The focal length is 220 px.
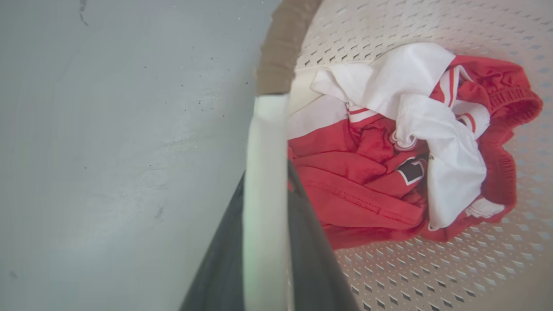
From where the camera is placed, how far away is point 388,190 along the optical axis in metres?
0.21

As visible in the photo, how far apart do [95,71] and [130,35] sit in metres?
0.07

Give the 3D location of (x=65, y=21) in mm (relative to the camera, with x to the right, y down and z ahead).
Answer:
(-269, -171, 256)

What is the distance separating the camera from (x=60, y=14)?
25.2cm

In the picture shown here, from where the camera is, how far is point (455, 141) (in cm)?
19.5

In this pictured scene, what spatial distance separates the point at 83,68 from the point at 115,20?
0.251 feet

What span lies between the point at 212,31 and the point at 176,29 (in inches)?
1.81

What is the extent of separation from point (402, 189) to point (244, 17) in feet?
0.93

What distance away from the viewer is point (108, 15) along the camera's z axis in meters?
0.26

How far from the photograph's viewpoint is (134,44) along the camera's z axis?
0.900 ft

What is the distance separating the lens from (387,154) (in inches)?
8.89

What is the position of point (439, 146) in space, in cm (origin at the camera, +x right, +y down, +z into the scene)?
(15.5, -0.8, 20.3)

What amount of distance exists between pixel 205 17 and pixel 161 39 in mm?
65

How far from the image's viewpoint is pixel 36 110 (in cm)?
27.8

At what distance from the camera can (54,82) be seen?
0.27m

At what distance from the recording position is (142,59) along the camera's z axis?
11.01 inches

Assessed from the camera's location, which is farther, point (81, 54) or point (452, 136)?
point (81, 54)

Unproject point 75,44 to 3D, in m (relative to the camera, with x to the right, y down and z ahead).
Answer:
(-0.261, -0.144, 0.265)

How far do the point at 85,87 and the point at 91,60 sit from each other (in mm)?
37
